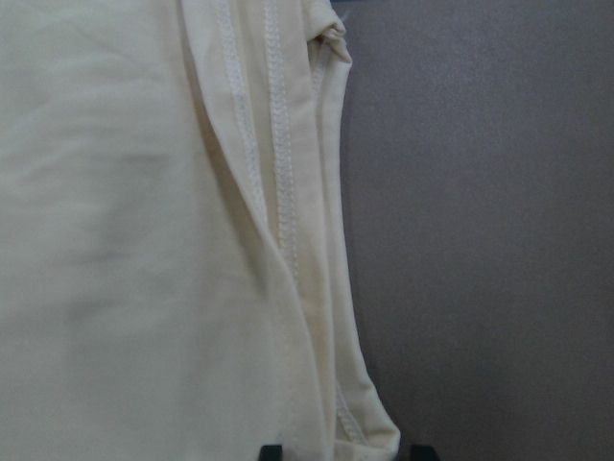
Input: Along the viewing direction, how far away is the surface at (586, 156) (inches)? Just the number.
Output: 7.0
Input: please estimate depth for the surface at (558, 51)
Measure in inches. Just the number.
Output: 7.6
Input: How far is the surface at (283, 35) from where the picture was taken (inches)? Just the number.
Output: 7.7
Input: Please estimate how far the surface at (250, 73) lies from the surface at (435, 83). Measure in inches. Just the number.
Output: 3.2
Input: how about the surface at (189, 17), is it farther than 10 inches from the camera
Output: No.
Input: Judging from the image, how far is the surface at (189, 17) from the surface at (586, 156) (inches)? Just the number.
Output: 7.0
